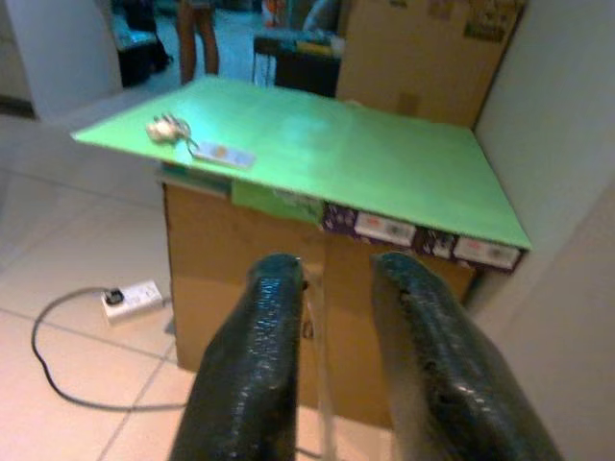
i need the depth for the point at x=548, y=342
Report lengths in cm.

45.8 cm

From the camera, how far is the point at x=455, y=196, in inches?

21.5 in

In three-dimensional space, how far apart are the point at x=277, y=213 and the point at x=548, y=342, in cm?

37.0 cm

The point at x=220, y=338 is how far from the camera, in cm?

6.7 cm

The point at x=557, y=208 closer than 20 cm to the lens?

nope

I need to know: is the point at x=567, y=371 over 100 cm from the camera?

nope

